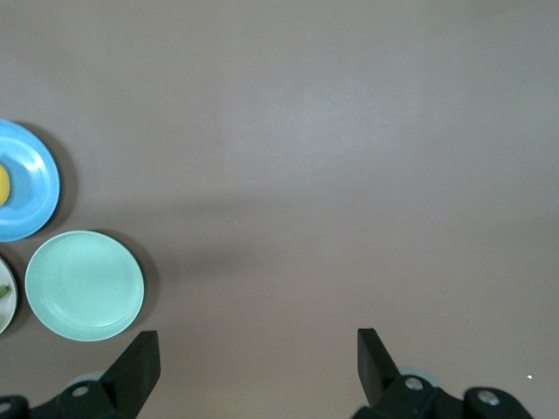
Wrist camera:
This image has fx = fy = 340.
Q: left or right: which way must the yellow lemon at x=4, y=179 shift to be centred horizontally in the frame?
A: right
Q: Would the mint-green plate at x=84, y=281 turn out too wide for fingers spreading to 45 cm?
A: No
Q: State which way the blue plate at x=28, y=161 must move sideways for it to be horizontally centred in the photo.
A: right
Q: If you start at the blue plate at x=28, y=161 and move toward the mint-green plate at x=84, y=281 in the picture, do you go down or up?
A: down
